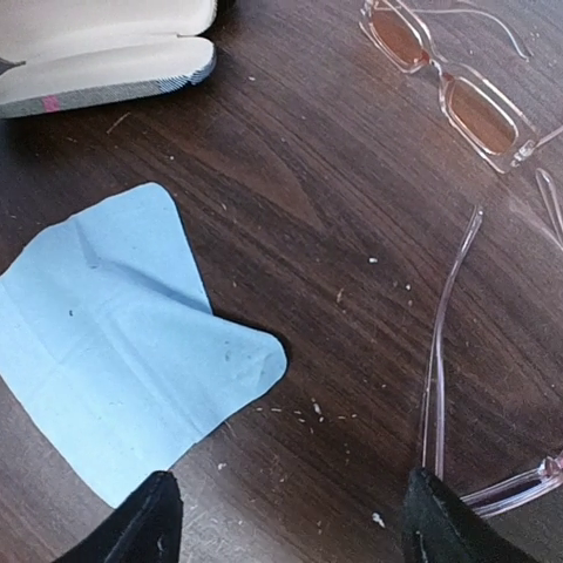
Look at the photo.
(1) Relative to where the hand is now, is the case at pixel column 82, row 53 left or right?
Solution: Easy: left.
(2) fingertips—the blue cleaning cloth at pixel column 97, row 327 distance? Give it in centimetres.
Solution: Approximately 12.6 centimetres.
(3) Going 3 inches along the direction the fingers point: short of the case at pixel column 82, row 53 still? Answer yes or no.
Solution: Yes
